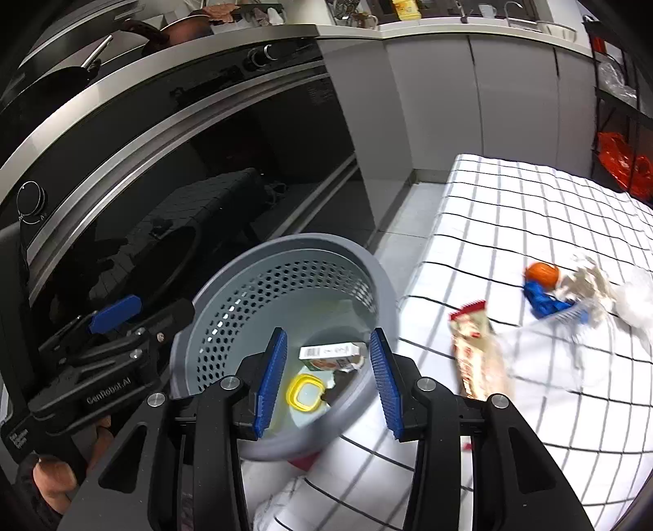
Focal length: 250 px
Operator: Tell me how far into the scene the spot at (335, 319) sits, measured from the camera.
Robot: 0.412 meters.
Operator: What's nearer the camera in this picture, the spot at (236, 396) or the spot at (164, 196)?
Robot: The spot at (236, 396).
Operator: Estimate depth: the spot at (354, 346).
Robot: 0.426 meters.
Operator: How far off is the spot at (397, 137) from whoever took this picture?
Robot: 0.891 meters.
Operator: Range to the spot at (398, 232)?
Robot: 0.957 meters.
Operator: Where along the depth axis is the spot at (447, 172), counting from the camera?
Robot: 1.016 meters.
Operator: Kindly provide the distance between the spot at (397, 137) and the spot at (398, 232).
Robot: 0.407 meters.
